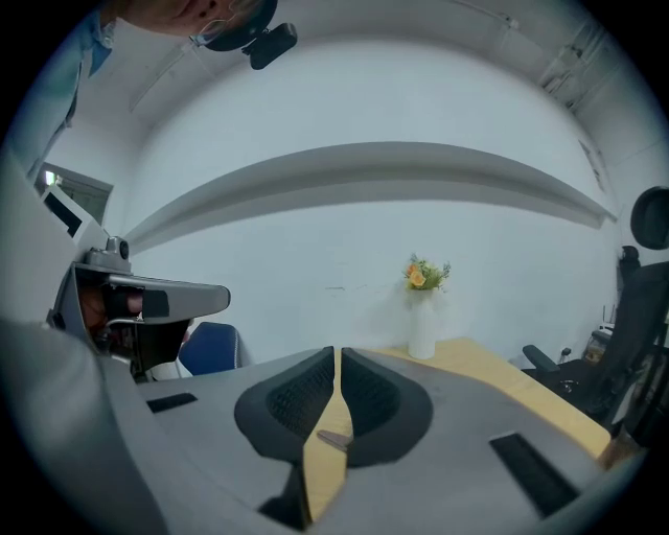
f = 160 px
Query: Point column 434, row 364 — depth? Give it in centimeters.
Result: 41.8
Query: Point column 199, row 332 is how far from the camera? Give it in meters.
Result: 0.642
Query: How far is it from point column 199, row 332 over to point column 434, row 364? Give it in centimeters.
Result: 107.3
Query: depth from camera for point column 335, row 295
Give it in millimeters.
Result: 618
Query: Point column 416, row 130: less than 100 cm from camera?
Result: Yes
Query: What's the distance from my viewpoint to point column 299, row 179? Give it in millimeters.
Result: 654
